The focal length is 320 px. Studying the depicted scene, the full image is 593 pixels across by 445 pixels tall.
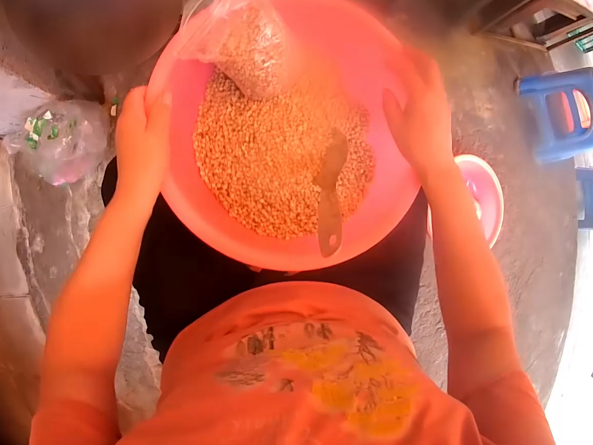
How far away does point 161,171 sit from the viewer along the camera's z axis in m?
0.284

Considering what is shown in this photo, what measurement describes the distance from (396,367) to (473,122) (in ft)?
3.240

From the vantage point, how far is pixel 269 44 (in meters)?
0.298

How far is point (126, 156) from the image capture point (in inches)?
10.24

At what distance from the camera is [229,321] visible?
0.343m

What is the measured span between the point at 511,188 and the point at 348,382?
110.7cm

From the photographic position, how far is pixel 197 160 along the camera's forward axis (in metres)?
0.376

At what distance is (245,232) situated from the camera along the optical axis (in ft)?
1.179

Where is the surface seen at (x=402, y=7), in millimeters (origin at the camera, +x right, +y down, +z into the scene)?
(403, -740, 882)

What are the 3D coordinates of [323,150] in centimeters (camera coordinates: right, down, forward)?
(3.4, -8.9, 38.8)

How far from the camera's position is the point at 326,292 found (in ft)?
1.218

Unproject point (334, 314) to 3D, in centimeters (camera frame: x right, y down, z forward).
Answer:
(4.5, 10.5, 35.0)

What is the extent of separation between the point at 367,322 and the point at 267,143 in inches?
9.45

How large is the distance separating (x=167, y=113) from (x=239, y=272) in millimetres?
230

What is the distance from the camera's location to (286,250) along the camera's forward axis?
0.359m

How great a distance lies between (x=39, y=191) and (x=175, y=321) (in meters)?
0.639

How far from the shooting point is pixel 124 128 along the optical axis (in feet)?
0.853
